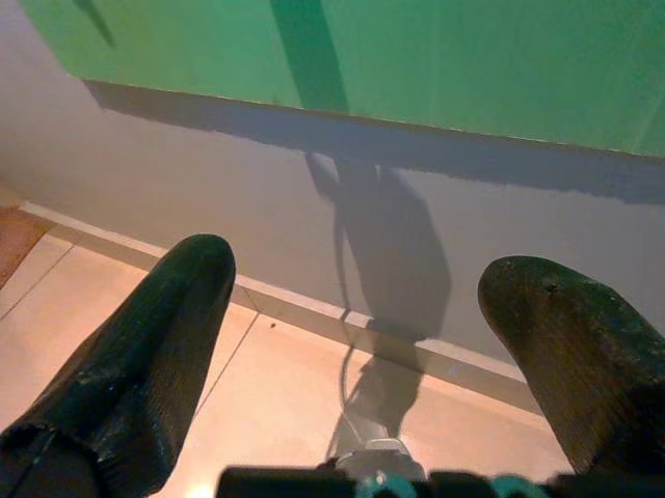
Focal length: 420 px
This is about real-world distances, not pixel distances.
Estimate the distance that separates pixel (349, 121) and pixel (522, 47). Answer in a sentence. The real-world distance between pixel (349, 121) and pixel (522, 47) is approximately 0.144 m.
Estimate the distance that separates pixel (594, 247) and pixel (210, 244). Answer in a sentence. The real-world distance between pixel (594, 247) and pixel (210, 244) is approximately 0.333 m.
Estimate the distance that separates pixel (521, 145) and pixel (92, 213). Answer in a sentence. The real-world distance between pixel (521, 145) and pixel (92, 213) is approximately 0.819 m.
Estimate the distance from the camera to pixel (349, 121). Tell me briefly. The distance from the camera to pixel (349, 121) is 0.343 m.
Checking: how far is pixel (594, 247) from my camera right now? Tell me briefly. Along the camera's viewing axis, pixel (594, 247) is 0.328 m out.
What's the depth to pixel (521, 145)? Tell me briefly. Pixel (521, 145) sits 0.286 m from the camera.
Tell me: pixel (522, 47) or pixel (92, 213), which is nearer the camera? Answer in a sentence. When pixel (522, 47) and pixel (92, 213) are compared by distance to the camera, the closer is pixel (522, 47).
